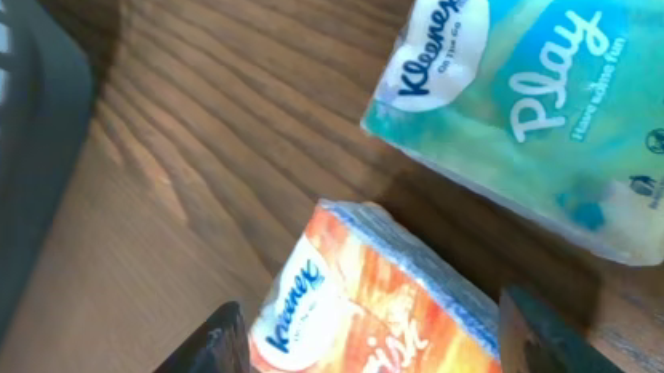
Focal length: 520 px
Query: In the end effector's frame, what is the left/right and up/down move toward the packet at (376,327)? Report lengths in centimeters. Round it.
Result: 1cm to the right / 2cm down
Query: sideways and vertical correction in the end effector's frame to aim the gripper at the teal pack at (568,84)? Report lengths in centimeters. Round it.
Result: 4cm to the right / 4cm up
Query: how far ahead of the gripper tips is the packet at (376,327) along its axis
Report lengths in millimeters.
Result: Around 24mm
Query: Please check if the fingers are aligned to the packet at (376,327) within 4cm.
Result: Yes
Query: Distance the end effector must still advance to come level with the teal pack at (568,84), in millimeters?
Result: Around 28mm
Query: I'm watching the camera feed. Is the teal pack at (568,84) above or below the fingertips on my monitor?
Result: Above
